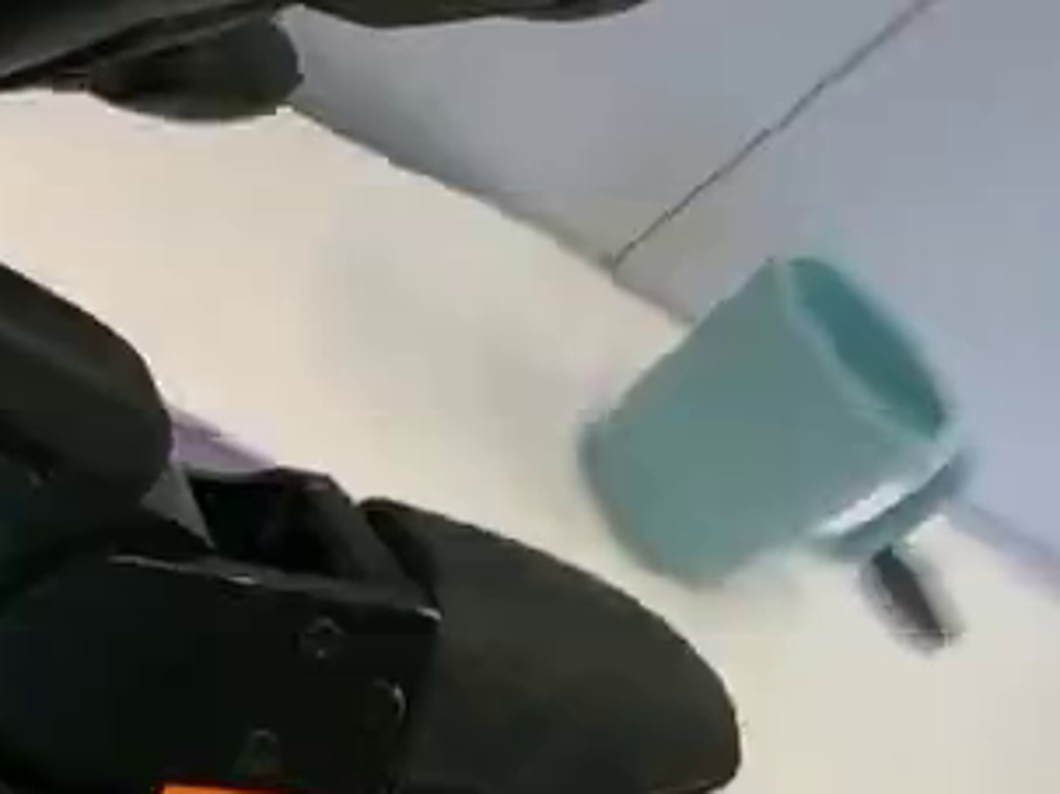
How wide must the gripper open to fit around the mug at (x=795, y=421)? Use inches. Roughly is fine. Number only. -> 4
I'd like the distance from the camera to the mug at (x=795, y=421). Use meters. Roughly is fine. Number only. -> 0.37
